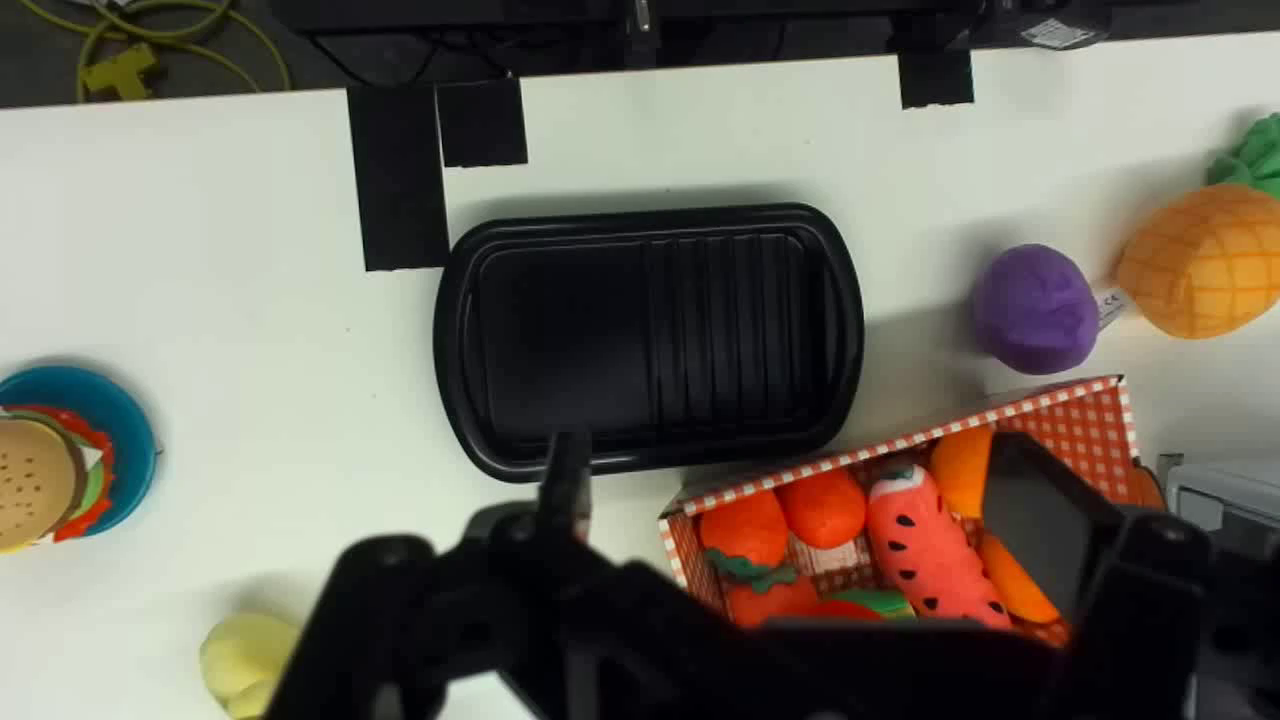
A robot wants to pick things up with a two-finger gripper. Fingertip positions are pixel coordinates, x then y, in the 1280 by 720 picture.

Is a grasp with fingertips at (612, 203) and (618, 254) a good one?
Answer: Yes

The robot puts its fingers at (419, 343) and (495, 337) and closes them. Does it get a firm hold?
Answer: Yes

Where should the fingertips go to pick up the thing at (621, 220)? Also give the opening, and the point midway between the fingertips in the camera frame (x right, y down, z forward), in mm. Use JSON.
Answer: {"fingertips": [[612, 281], [629, 176]], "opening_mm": 65, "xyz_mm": [-14, -81, 451]}

